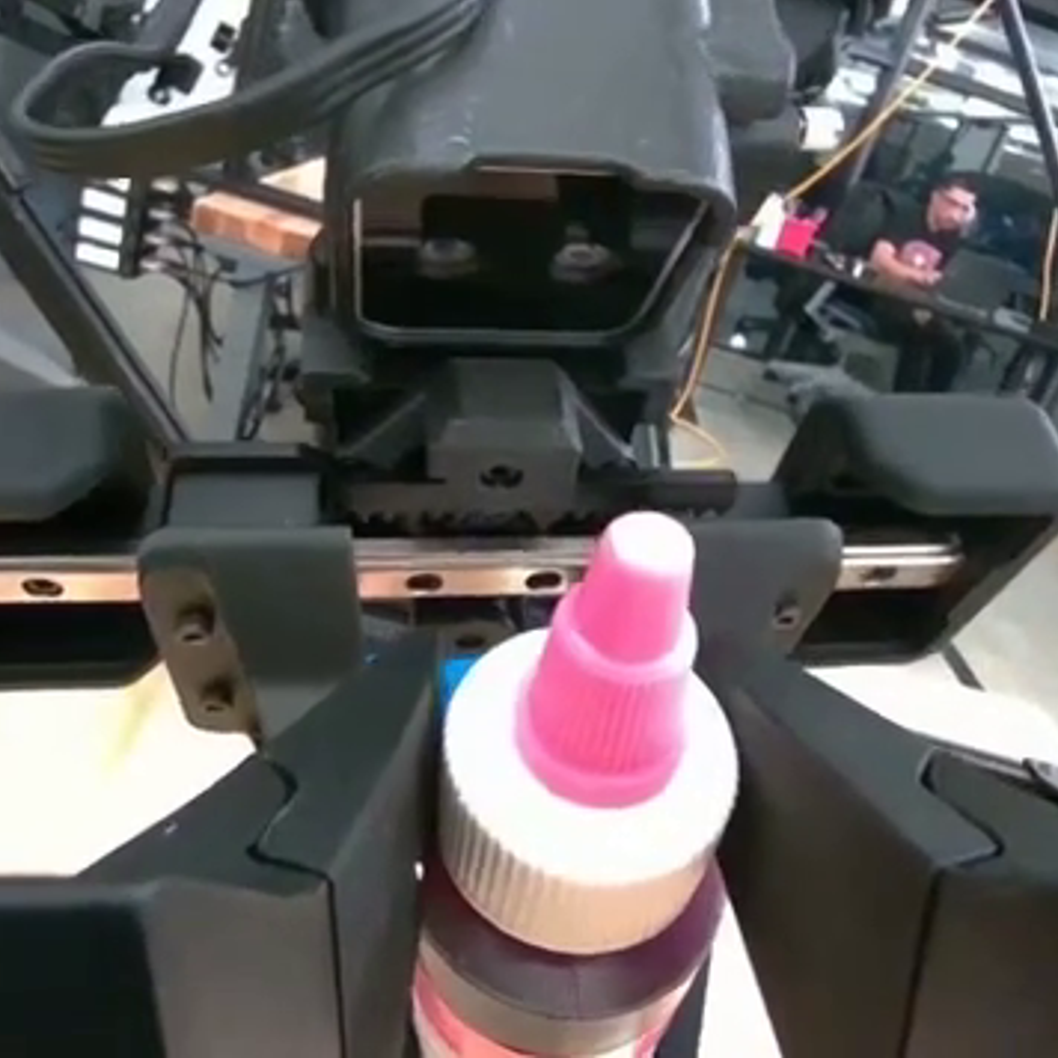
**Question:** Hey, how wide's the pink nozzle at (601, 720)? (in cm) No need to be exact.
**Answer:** About 1 cm

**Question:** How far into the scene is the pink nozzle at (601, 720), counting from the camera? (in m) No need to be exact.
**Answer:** About 0.08 m

